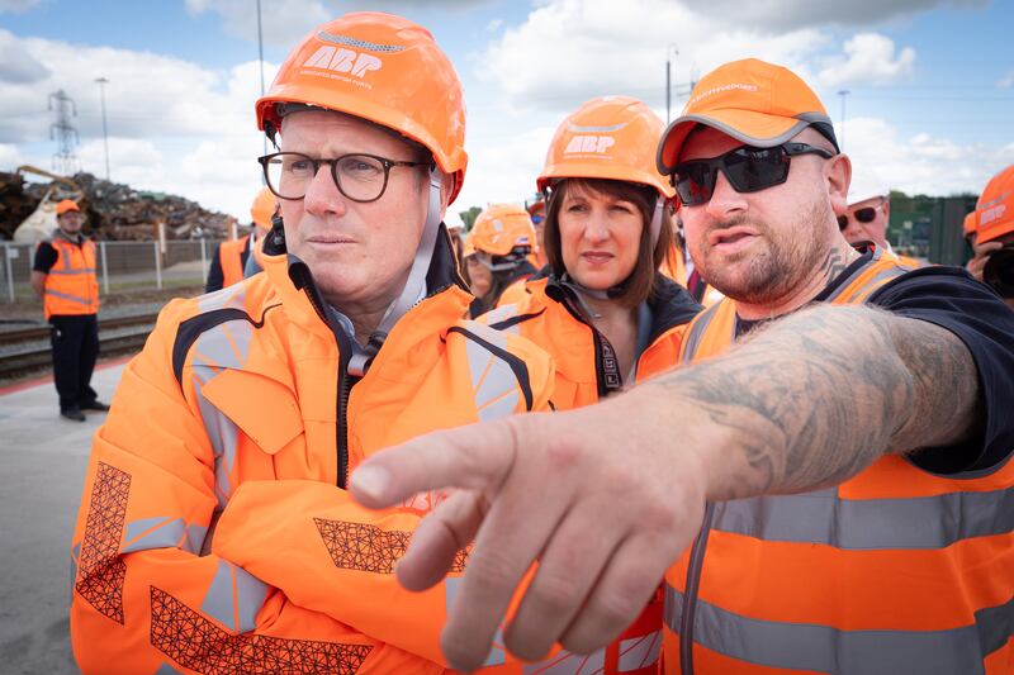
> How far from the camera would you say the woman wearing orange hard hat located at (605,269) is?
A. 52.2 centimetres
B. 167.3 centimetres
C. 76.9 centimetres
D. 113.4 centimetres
D
